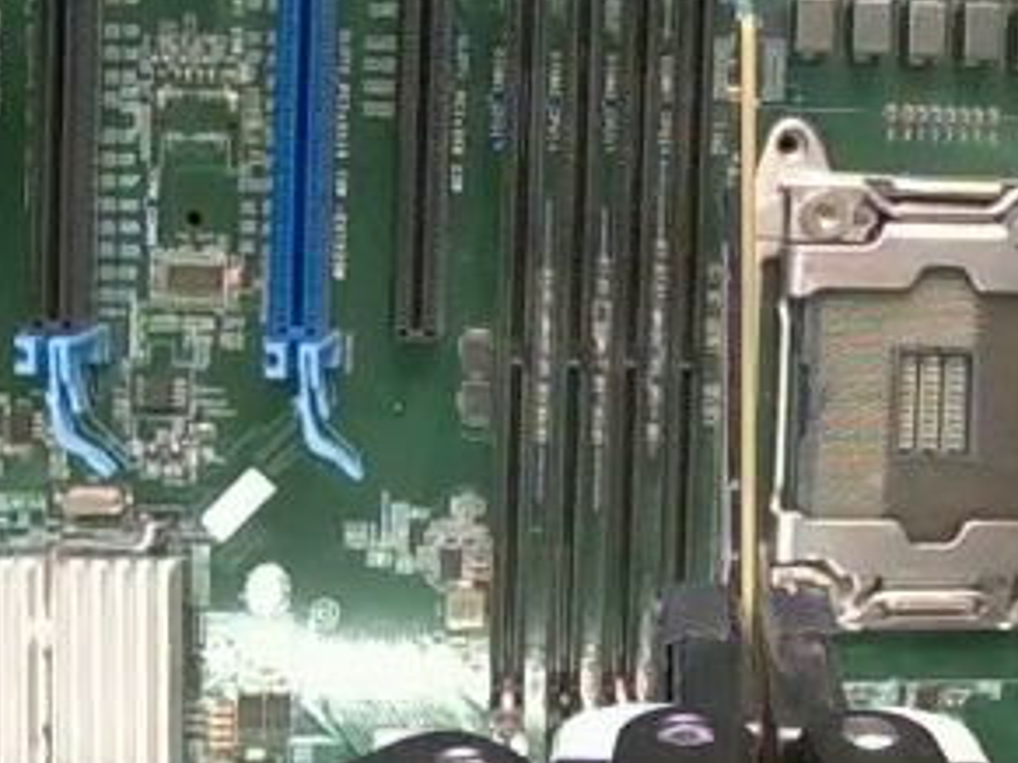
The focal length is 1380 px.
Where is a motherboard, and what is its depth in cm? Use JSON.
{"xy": [204, 162], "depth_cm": 24.4}
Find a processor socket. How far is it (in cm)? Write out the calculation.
Position in the image: (932, 390)
Edge pixels: (942, 176), (942, 628)
Apparent size = 628 - 176 = 452 px
Actual size ≈ 8.4 cm
Depth = focal length · actual size / apparent size = 1380 · 8.4 / 452 = 25.6 cm
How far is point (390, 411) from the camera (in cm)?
24.9
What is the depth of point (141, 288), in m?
0.243
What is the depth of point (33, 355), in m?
0.227
